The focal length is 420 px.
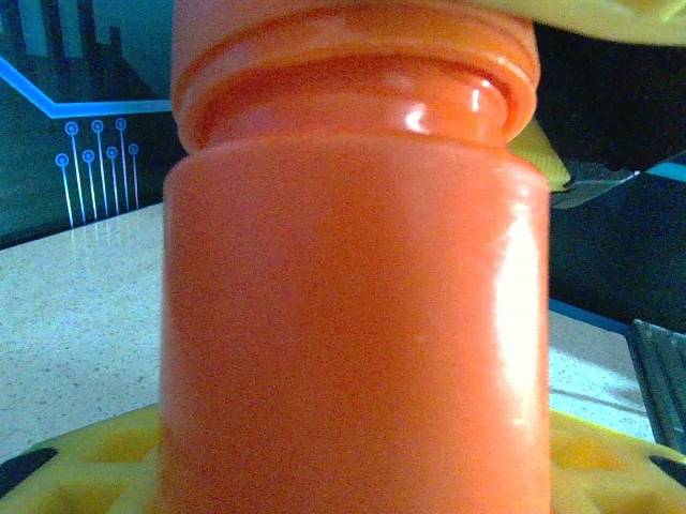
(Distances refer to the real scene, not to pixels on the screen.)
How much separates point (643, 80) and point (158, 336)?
1.344 feet

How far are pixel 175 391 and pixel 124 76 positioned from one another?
0.67 m

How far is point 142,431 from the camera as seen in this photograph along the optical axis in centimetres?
6.7

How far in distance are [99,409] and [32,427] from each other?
4.1 centimetres

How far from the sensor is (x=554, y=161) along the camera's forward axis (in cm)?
9.6

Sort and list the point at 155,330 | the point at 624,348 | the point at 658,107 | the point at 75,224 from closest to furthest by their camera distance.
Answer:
the point at 658,107, the point at 155,330, the point at 624,348, the point at 75,224

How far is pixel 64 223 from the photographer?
57.0 centimetres

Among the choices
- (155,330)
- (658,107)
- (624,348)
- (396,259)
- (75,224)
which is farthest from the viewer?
(75,224)

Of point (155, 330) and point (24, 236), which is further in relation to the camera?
point (24, 236)

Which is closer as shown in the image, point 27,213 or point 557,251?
point 27,213

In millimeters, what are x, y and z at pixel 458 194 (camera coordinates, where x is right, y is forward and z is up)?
(13, 45, 7)

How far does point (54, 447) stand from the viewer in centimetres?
6.2

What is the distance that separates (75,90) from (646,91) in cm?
62.7

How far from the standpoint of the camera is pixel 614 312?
594 mm

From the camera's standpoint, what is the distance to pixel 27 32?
1.525 ft

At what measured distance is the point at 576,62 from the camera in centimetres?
10.3

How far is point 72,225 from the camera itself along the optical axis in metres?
0.58

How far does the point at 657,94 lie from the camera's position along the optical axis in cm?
8.9

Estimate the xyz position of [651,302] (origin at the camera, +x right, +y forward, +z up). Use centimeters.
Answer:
(42.6, 57.0, -6.4)

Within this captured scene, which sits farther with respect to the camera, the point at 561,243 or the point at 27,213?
the point at 561,243

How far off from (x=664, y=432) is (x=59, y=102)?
76.5cm

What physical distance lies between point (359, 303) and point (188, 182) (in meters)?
0.03

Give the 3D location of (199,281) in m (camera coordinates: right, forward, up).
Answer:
(-0.016, 0.048, -0.003)
